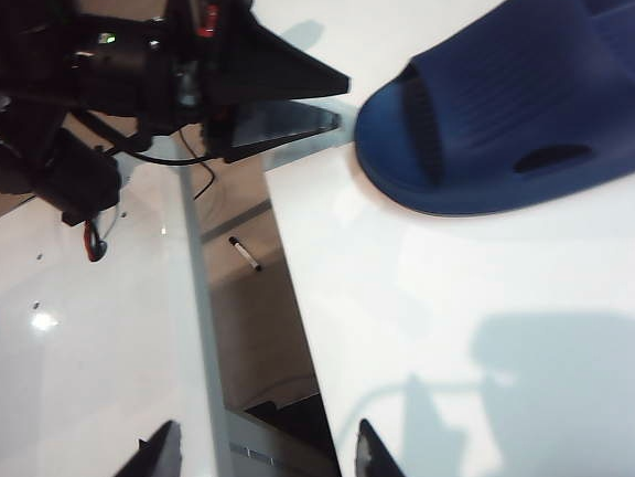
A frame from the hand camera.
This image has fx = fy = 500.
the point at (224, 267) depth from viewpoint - 142.7cm
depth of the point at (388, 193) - 31.3cm
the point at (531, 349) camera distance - 25.3cm
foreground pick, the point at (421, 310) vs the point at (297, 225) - The point at (421, 310)
